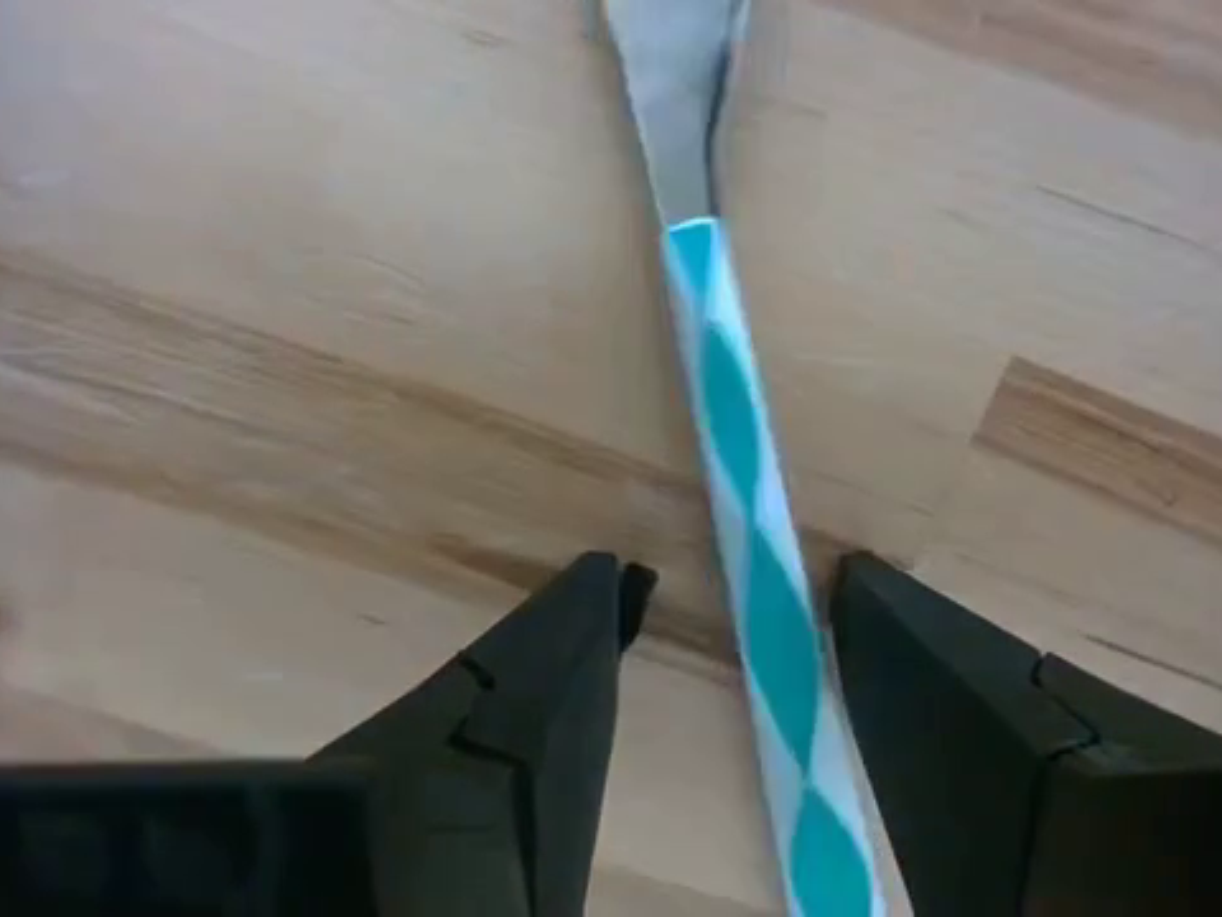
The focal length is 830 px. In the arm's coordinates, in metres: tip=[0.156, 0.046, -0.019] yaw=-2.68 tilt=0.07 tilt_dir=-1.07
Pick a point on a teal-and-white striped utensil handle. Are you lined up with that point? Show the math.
Teal-and-white striped utensil handle: pixel (734, 459)
Where the gripper would land: (744, 601)
Offset right in the image ≈ -0.003 m
Offset up in the image ≈ 0.021 m
Image right, in the arm's axes = (cos(yaw), sin(yaw)) = (cos(-2.68), sin(-2.68)) = (-0.895, -0.445)
Image up, in the arm's axes = (-sin(yaw), cos(yaw)) = (0.445, -0.895)
Move = offset right × image right + offset up × image up = -0.003 × (-0.895, -0.445) + 0.021 × (0.445, -0.895) = (0.012, -0.017) m
Target = tip + move = (0.156, 0.046) + (0.012, -0.017) = (0.168, 0.029) m
Distance to move = √(0.012² + (-0.017)²) = 0.021 m
Lined up (within 0.02 m)? 0.021 ≥ 0.02, so no
